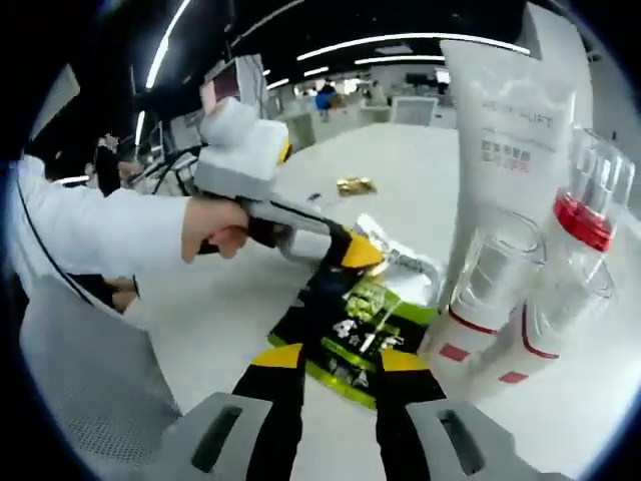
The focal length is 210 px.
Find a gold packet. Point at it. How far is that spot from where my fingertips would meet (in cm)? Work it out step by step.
Where the fingertips would meet: at (351, 336), depth ≈ 12.8 cm
Gold packet: at (351, 185), depth ≈ 37.3 cm
Forward = object depth − fingertip depth = 37.3 − 12.8 = 24.5 cm
Right of the fingertips ≈ 2.1 cm
Down from the fingertips ≈ -17.2 cm
Straight-line distance = √(forward² + right² + down²) = √(24.5² + 2.1² + (-17.2)²) = 30.0 cm
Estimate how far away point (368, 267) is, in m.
0.201
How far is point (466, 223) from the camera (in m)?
0.087
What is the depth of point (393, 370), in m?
0.086
